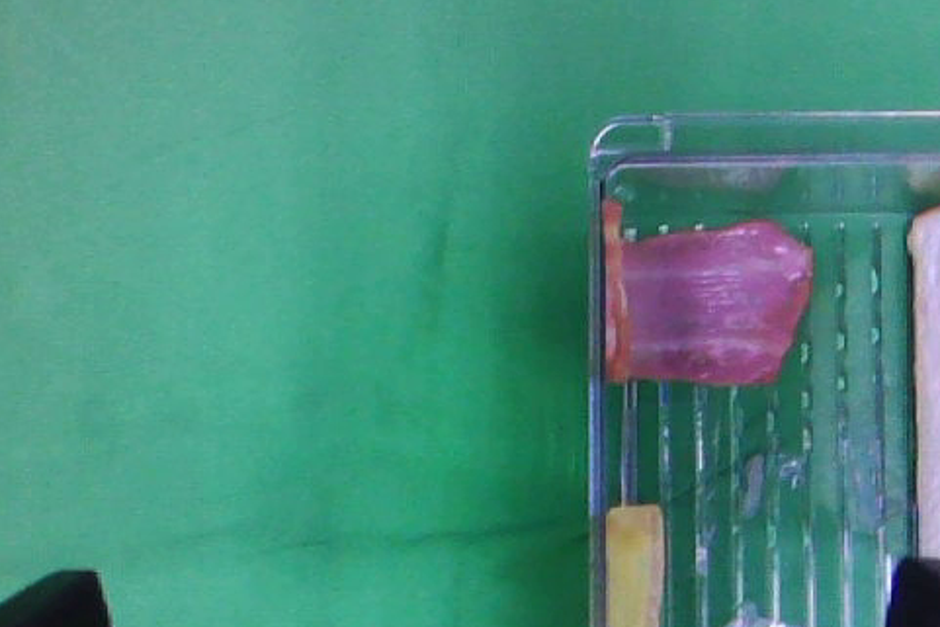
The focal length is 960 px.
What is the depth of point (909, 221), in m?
0.302
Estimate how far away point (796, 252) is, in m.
0.294
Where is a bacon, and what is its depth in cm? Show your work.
Pixel: (706, 303)
Opposite edges: (707, 383), (711, 229)
Size in pixels = √((711 - 707)² + (383 - 229)²) = 154 px
Actual size ≈ 4.8 cm
Distance = focal length × actual size / size in pixels = 960 × 4.8 / 154 = 29.9 cm
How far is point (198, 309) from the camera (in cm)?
29.7
